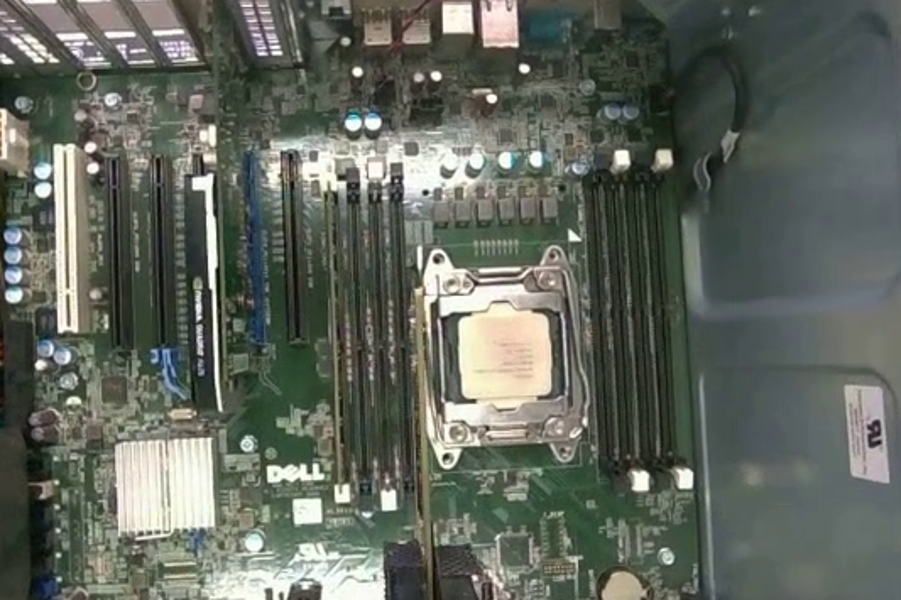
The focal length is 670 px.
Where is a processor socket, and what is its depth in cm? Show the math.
Pixel: (507, 384)
Edge pixels: (500, 268), (508, 445)
Apparent size = √((508 - 500)² + (445 - 268)²) = 177 px
Real size ≈ 8.3 cm
Distance from the camera = focal length × real size / apparent size = 670 × 8.3 / 177 = 31.4 cm
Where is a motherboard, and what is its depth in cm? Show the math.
Pixel: (352, 301)
Edge pixels: (36, 370), (682, 317)
Apparent size = √((682 - 36)² + (370 - 317)²) = 648 px
Real size ≈ 30.5 cm
Distance from the camera = focal length × real size / apparent size = 670 × 30.5 / 648 = 31.5 cm
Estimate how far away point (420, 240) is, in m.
0.320
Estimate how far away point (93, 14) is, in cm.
26.6
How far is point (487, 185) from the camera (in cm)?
32.1
